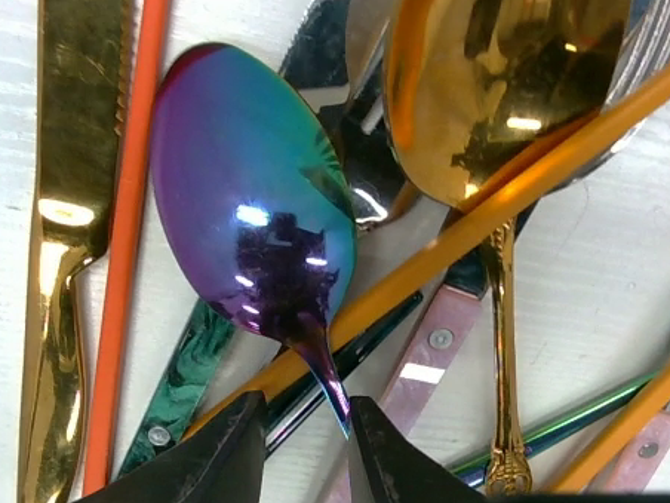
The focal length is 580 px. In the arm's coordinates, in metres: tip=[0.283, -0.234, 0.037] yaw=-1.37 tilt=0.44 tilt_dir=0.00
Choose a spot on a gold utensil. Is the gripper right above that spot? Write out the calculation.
Gold utensil: at (85, 8)
Spot straight below the gripper: (304, 385)
Gap right in the image ≈ -0.045 m
Gap up in the image ≈ 0.091 m
Image right, in the arm's axes = (cos(yaw), sin(yaw)) = (cos(-1.37), sin(-1.37)) = (0.199, -0.980)
Image up, in the arm's axes = (-sin(yaw), cos(yaw)) = (0.980, 0.199)
Move = gap right * image right + gap up * image up = -0.045 * (0.199, -0.980) + 0.091 * (0.980, 0.199) = (0.080, 0.062) m
New position = tip + move = (0.283, -0.234) + (0.080, 0.062) = (0.363, -0.172) m
Length of the move = sqrt(0.080^2 + 0.062^2) = 0.101 m
Lined up (within 0.02 m)? 0.101 >= 0.02, so no
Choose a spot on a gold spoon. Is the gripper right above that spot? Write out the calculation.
Gold spoon: at (500, 60)
Spot straight below the gripper: (304, 385)
Gap right in the image ≈ 0.035 m
Gap up in the image ≈ 0.081 m
Image right, in the arm's axes = (cos(yaw), sin(yaw)) = (cos(-1.37), sin(-1.37)) = (0.199, -0.980)
Image up, in the arm's axes = (-sin(yaw), cos(yaw)) = (0.980, 0.199)
Move = gap right * image right + gap up * image up = 0.035 * (0.199, -0.980) + 0.081 * (0.980, 0.199) = (0.086, -0.018) m
New position = tip + move = (0.283, -0.234) + (0.086, -0.018) = (0.369, -0.252) m
Length of the move = sqrt(0.086^2 + (-0.018)^2) = 0.088 m
Lined up (within 0.02 m)? 0.088 >= 0.02, so no
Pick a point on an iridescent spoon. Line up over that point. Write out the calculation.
Iridescent spoon: at (252, 198)
Spot straight below the gripper: (304, 385)
Gap right in the image ≈ -0.011 m
Gap up in the image ≈ 0.054 m
Image right, in the arm's axes = (cos(yaw), sin(yaw)) = (cos(-1.37), sin(-1.37)) = (0.199, -0.980)
Image up, in the arm's axes = (-sin(yaw), cos(yaw)) = (0.980, 0.199)
Move = gap right * image right + gap up * image up = -0.011 * (0.199, -0.980) + 0.054 * (0.980, 0.199) = (0.051, 0.022) m
New position = tip + move = (0.283, -0.234) + (0.051, 0.022) = (0.334, -0.212) m
Length of the move = sqrt(0.051^2 + 0.022^2) = 0.056 m
Lined up before the move (within 0.02 m)? 0.056 >= 0.02, so no
